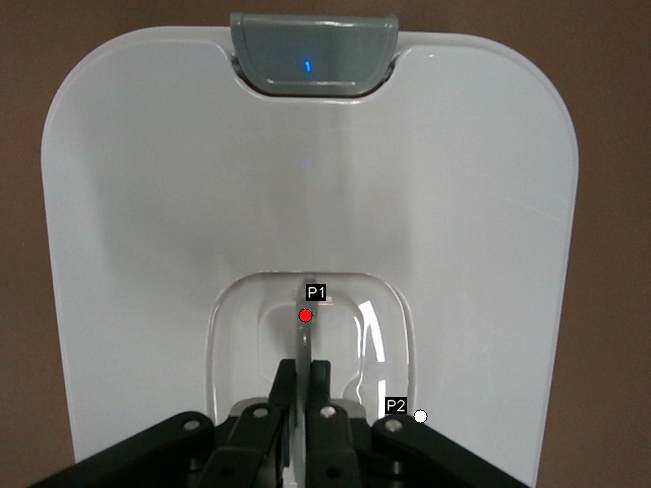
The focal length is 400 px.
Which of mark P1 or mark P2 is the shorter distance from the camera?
mark P1

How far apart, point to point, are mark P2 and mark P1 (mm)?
about 118mm

